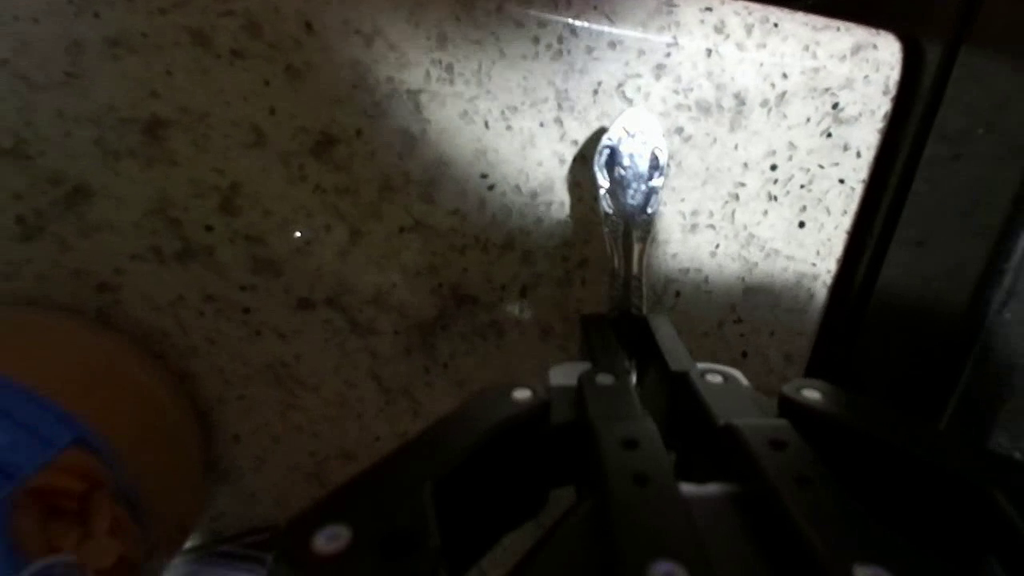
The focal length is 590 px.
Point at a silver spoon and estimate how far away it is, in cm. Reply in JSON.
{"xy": [632, 172], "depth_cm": 16.8}
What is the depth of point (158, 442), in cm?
16.0
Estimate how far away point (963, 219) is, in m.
0.16
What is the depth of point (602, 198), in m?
0.17
